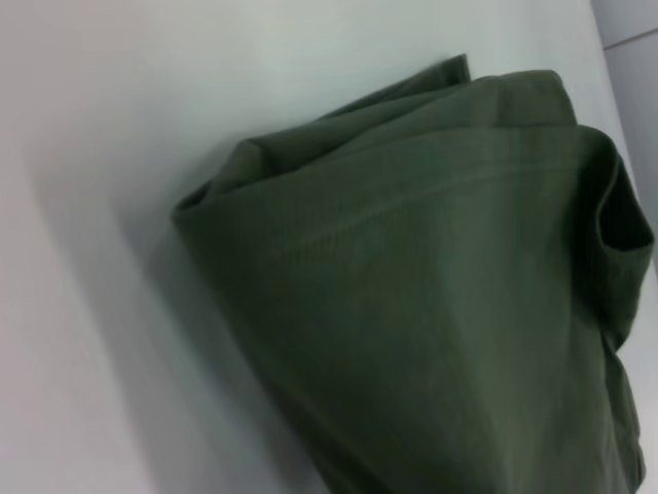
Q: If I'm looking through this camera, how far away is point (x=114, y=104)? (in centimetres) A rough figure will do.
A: Roughly 16cm from the viewpoint.
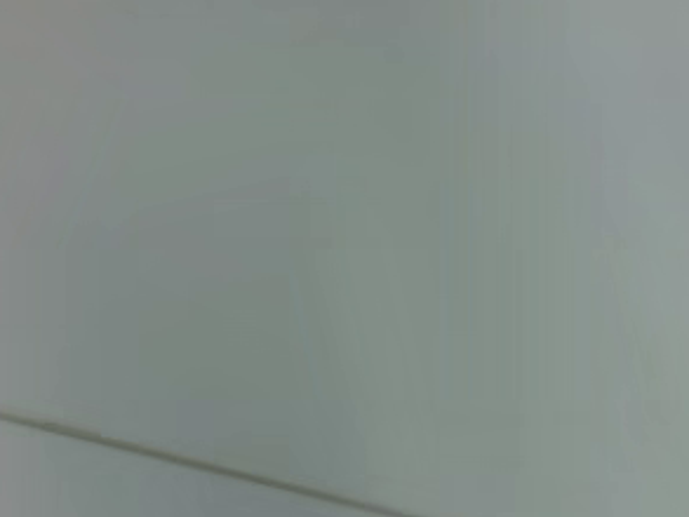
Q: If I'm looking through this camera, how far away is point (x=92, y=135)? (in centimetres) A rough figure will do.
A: Roughly 42cm from the viewpoint.
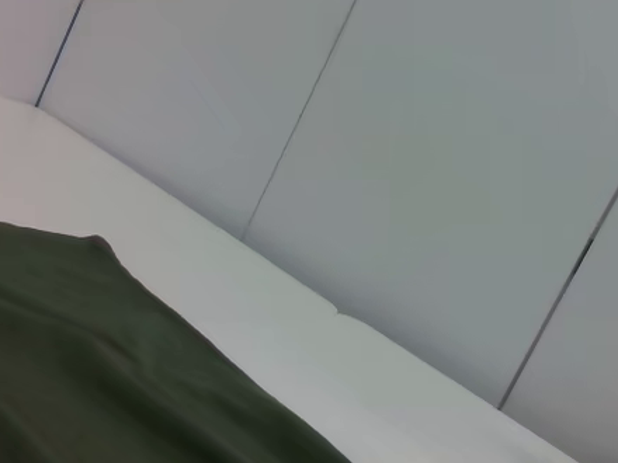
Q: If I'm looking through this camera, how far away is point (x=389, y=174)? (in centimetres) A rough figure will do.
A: Roughly 99cm from the viewpoint.
